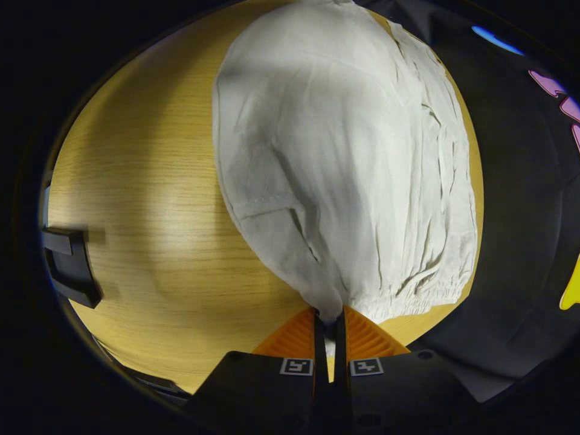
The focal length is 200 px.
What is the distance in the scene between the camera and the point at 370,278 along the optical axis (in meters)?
0.15

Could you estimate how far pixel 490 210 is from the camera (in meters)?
0.31

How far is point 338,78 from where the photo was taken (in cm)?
14.0

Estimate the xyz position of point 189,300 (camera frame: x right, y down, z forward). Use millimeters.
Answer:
(-80, 69, 121)

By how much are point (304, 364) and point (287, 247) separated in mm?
85

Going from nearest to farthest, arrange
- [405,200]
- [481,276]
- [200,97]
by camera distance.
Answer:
[200,97] < [405,200] < [481,276]

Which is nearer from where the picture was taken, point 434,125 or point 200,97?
point 200,97

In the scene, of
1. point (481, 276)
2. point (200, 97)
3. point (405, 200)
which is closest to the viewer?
point (200, 97)

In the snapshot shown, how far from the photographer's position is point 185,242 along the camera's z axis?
119 millimetres

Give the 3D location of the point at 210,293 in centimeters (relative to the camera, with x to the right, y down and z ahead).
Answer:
(-6.2, 6.3, 12.7)

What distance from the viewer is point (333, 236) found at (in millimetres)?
139

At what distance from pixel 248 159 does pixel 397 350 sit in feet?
0.52

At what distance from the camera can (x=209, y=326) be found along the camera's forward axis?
0.413ft

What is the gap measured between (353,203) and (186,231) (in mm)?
125

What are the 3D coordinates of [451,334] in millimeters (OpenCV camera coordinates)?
(483, 427, 337)

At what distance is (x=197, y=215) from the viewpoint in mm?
121

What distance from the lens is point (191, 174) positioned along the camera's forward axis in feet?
0.39

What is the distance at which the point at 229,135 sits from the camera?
0.12 meters

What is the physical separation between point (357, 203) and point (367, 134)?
0.252ft

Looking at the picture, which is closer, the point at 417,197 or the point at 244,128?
the point at 244,128

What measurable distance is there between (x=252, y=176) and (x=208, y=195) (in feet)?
0.11

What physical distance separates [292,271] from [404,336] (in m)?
0.25
